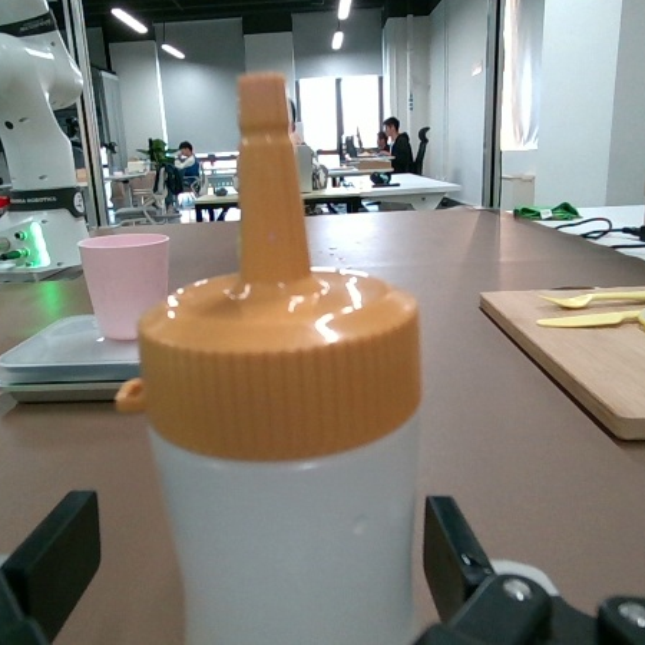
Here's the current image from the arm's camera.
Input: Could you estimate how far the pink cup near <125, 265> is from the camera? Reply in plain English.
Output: I'd estimate 450 millimeters.
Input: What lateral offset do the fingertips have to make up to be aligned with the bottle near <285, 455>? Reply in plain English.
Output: 7 millimeters to the right or so.
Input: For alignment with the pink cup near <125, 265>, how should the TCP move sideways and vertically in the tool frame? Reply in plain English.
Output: 131 millimeters to the left and 57 millimeters up, roughly.
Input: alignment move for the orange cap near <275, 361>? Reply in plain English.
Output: Correction is 6 millimeters to the right and 60 millimeters up.
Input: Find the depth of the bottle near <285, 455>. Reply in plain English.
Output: 85 millimeters, roughly.
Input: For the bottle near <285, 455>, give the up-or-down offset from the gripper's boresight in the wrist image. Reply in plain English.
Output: 45 millimeters up.
